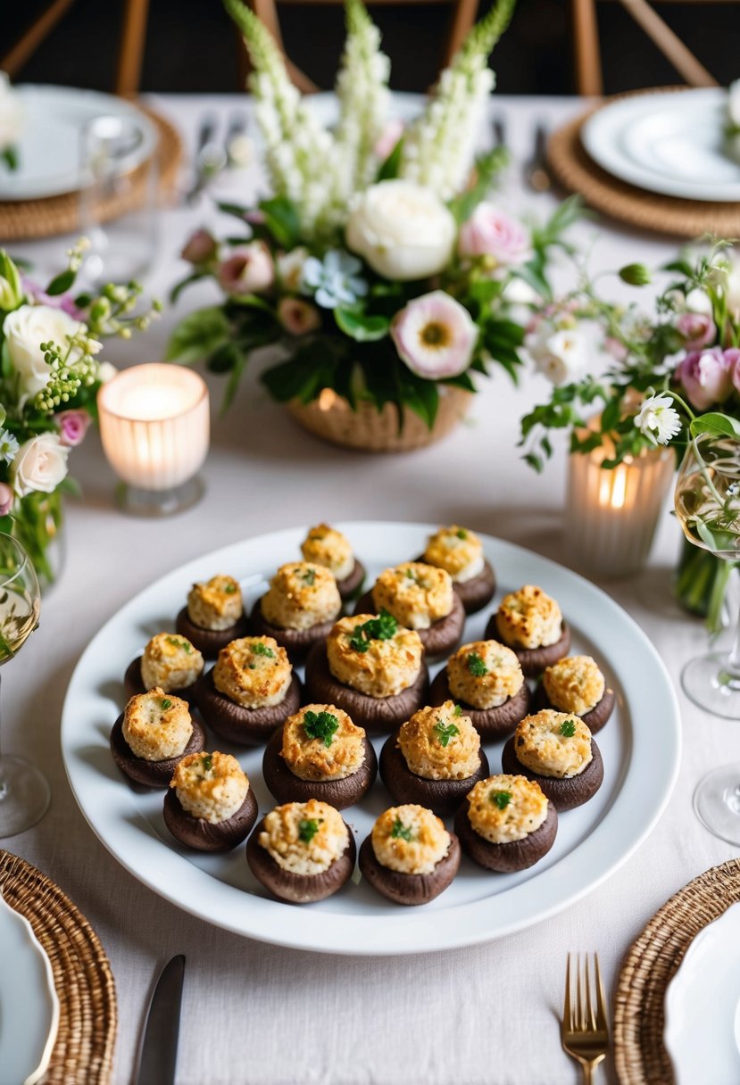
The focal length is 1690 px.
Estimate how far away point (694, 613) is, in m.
1.130
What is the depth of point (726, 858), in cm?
98.6
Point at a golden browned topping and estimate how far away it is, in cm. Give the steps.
Position in the image: (373, 657)
Opposite edges: (327, 643), (420, 668)
Size in pixels = √((420 - 327)² + (668 - 643)²) = 96 px
Physical size ≈ 5.8 cm
Distance from the camera = focal length · physical size / size in pixels = 1690 · 5.8 / 96 = 102.1 cm
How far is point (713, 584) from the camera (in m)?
1.110
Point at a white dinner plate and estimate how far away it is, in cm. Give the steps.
Position in the image: (357, 904)
Opposite edges: (66, 769), (678, 761)
Size in pixels = √((678 - 66)² + (769 - 761)²) = 612 px
Physical size ≈ 35.6 cm
Distance from the camera = focal length · physical size / size in pixels = 1690 · 35.6 / 612 = 98.3 cm
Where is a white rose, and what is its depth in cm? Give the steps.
Position in the image: (402, 230)
Opposite edges: (352, 207), (452, 254)
Size in pixels = √((452 - 352)² + (254 - 207)²) = 110 px
Physical size ≈ 7.4 cm
Distance from the camera = focal length · physical size / size in pixels = 1690 · 7.4 / 110 = 113.7 cm
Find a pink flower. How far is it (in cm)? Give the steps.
Position in the image: (434, 335)
Opposite edges: (413, 299), (457, 376)
Size in pixels = √((457 - 413)² + (376 - 299)²) = 89 px
Physical size ≈ 5.9 cm
Distance from the camera = focal length · physical size / size in pixels = 1690 · 5.9 / 89 = 112.0 cm
